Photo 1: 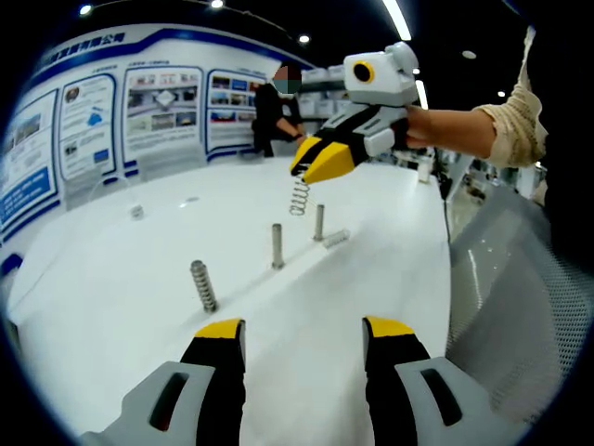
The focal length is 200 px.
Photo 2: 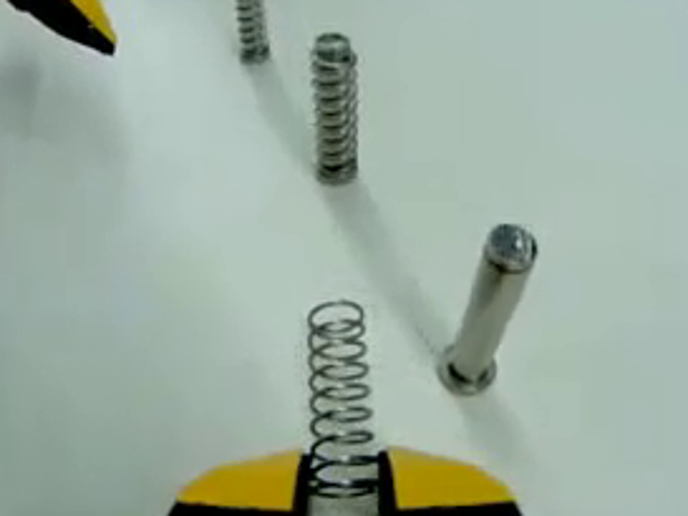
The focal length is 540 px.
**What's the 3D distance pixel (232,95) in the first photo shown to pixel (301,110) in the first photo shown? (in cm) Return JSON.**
{"value_cm": 108.8}

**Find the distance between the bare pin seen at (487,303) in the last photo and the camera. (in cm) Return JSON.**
{"value_cm": 11.7}

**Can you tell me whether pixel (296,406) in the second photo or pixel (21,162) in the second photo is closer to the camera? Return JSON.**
{"value": "pixel (296,406) in the second photo"}

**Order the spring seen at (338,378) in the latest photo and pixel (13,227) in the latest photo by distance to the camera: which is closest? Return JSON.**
{"value": "spring seen at (338,378) in the latest photo"}

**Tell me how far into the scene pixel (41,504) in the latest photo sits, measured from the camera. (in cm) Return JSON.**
{"value_cm": 12.1}

